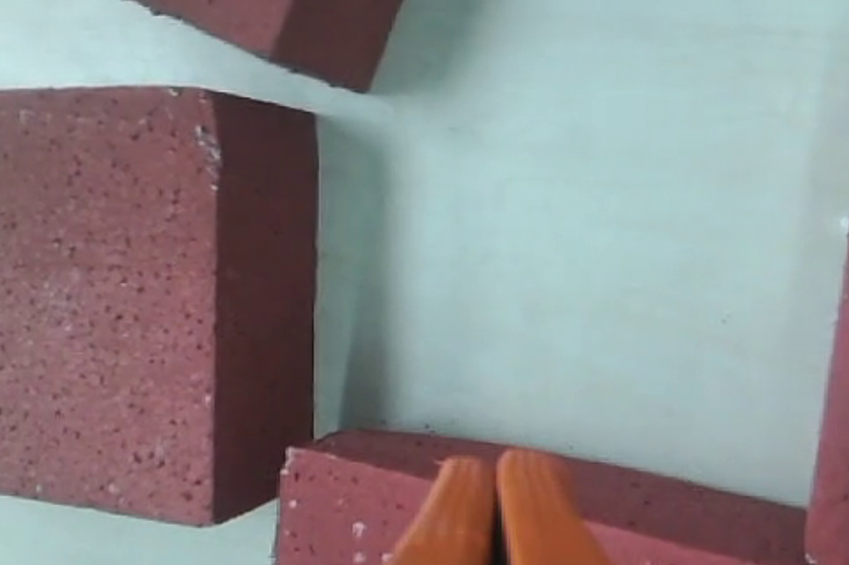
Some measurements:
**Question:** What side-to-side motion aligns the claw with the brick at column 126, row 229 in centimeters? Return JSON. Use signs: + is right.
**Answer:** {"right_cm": -10.1}

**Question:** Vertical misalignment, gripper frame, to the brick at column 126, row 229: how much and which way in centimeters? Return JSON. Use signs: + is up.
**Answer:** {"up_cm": 0.3}

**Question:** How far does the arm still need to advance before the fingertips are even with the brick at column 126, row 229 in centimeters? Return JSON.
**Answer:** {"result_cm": 13.0}

